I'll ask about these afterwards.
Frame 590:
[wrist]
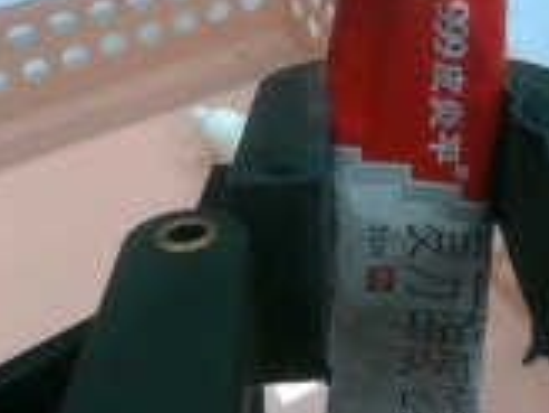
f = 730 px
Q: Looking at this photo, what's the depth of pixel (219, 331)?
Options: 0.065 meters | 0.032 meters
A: 0.065 meters
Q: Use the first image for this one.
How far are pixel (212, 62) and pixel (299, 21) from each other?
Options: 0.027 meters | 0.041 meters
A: 0.041 meters
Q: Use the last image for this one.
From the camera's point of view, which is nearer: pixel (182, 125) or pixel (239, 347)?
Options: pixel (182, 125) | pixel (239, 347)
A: pixel (239, 347)
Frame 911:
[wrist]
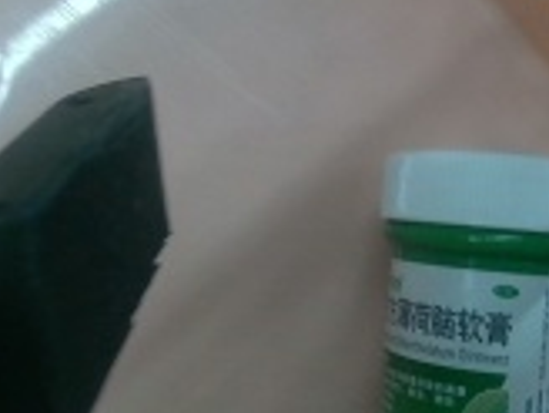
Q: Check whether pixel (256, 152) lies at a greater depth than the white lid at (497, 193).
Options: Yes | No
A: Yes
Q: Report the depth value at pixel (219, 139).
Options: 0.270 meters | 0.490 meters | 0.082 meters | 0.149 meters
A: 0.149 meters
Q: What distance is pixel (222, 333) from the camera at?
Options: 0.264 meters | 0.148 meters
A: 0.148 meters
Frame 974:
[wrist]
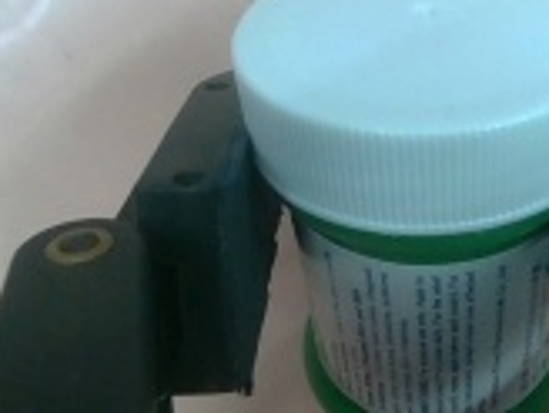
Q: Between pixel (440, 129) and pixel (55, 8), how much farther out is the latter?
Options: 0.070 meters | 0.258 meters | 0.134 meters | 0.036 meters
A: 0.070 meters
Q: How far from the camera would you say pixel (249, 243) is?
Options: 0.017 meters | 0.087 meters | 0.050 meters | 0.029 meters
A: 0.087 meters
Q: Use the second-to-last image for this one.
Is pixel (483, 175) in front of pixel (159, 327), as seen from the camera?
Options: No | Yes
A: Yes
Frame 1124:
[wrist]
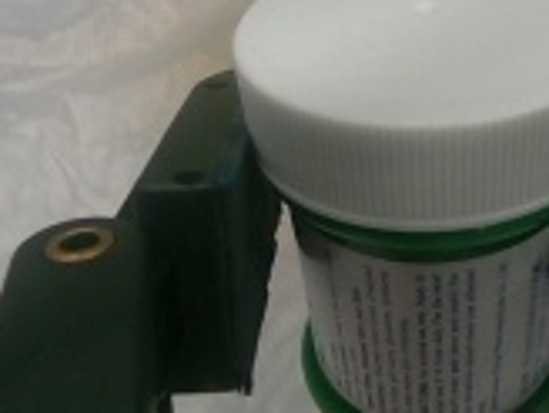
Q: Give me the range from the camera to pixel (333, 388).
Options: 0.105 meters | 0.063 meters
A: 0.105 meters
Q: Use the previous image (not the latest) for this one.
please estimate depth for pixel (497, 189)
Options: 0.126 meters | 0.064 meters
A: 0.064 meters
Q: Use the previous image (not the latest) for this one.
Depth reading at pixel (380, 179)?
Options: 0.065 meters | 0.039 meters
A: 0.065 meters
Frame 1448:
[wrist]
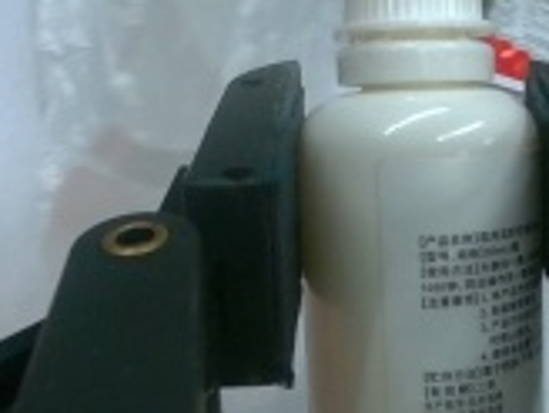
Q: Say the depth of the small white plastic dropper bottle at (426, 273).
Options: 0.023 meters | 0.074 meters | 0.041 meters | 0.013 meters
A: 0.074 meters
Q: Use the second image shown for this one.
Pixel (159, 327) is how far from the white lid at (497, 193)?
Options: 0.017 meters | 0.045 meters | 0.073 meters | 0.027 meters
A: 0.073 meters
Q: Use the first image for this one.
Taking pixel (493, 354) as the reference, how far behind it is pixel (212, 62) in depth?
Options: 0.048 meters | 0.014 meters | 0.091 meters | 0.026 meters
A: 0.091 meters
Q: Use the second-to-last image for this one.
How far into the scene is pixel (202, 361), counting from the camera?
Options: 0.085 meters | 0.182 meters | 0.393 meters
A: 0.085 meters
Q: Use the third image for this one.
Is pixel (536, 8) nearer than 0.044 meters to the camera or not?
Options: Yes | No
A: No
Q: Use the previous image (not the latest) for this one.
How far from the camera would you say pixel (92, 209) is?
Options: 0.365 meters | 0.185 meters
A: 0.185 meters
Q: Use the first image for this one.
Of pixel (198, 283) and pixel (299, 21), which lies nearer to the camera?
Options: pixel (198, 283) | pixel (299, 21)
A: pixel (198, 283)
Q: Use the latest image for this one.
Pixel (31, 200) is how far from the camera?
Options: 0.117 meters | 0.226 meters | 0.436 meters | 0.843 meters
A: 0.226 meters
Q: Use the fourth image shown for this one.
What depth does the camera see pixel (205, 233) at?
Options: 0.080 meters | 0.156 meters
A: 0.080 meters
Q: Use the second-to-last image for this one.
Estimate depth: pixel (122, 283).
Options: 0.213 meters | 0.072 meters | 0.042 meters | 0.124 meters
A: 0.072 meters
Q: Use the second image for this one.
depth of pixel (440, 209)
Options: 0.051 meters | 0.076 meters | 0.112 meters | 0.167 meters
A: 0.112 meters
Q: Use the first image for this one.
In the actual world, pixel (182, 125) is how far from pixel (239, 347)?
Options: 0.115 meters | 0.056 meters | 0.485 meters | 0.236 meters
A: 0.236 meters
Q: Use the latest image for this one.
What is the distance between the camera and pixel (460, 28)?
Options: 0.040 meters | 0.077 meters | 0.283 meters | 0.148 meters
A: 0.077 meters
